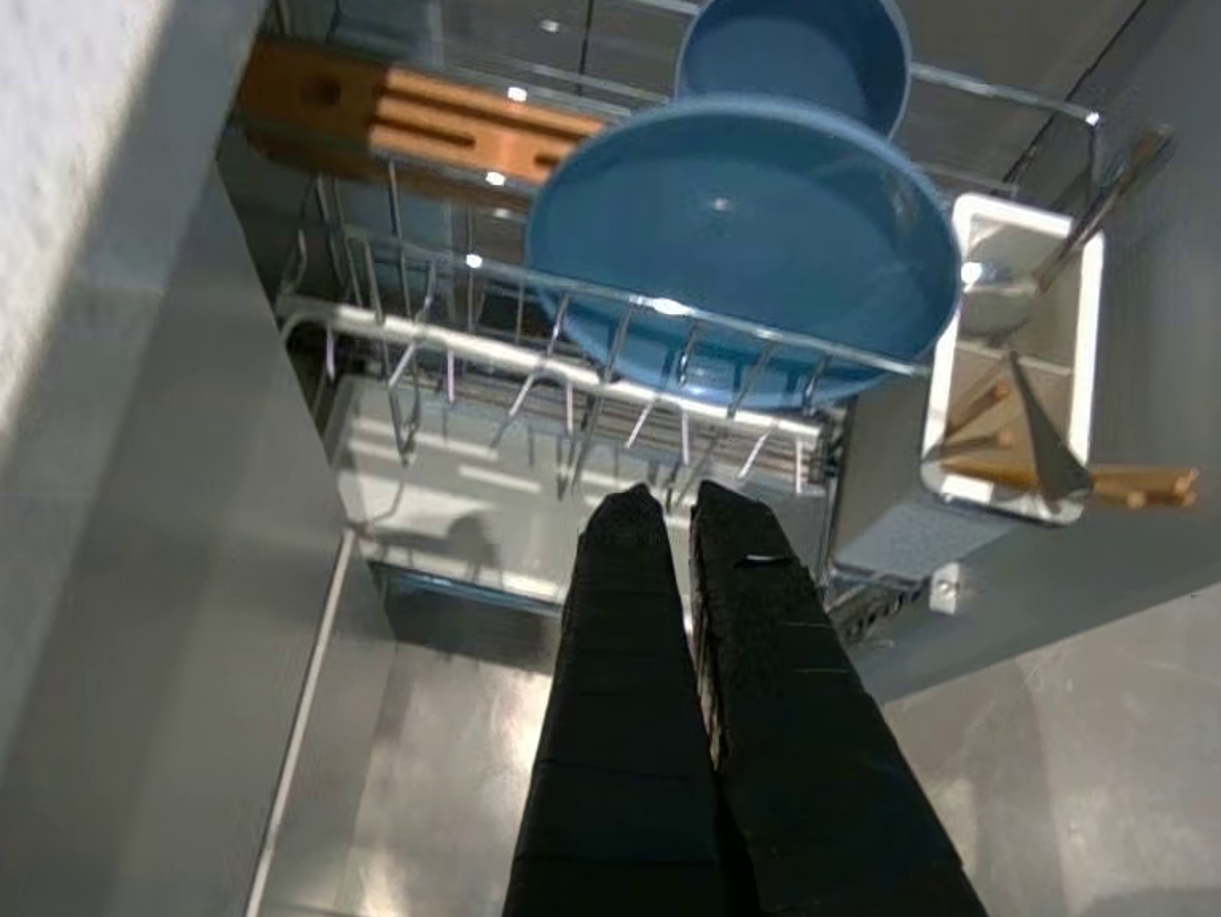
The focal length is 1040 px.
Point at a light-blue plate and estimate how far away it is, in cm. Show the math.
Location: (738, 208)
Edges: (569, 278), (937, 200)
Size in pixels = sqrt((937 - 569)**2 + (278 - 200)**2) = 376 px
Actual size ~ 16.3 cm
Depth = focal length * actual size / size in pixels = 1040 * 16.3 / 376 = 45.1 cm
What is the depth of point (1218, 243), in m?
0.429
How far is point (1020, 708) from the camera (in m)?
1.051
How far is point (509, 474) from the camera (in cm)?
83.7
